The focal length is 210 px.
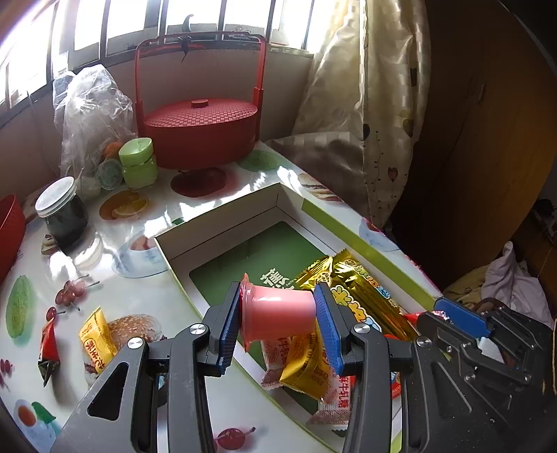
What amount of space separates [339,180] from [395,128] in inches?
8.81

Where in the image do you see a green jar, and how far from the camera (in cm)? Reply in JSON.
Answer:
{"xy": [138, 162], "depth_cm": 22.9}

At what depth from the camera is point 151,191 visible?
0.844 ft

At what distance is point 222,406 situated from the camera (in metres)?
0.109

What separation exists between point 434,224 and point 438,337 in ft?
2.713

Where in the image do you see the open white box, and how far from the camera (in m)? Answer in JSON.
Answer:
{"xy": [223, 223], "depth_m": 0.209}

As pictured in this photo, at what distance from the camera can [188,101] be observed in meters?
0.342

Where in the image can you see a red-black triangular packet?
[47,348]

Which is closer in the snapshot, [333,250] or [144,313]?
[144,313]

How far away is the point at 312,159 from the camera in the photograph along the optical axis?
1.744 feet

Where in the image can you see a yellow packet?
[96,336]

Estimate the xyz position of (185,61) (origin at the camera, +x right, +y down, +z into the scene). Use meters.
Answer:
(-0.202, -0.380, 0.323)

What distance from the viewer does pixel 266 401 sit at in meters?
0.116

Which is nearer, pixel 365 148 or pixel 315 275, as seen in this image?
pixel 315 275

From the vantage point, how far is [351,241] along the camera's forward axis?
0.644 feet

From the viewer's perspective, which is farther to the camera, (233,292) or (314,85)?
(314,85)

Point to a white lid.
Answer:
[55, 196]

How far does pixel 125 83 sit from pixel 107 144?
0.600ft

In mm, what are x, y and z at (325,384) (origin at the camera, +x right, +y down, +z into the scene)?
(29, 90, 103)

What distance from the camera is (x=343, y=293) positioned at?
156 mm

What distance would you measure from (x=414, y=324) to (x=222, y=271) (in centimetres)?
17.4

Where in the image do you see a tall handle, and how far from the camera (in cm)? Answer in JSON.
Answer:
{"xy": [260, 96], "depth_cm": 34.3}

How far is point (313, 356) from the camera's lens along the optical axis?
0.341ft
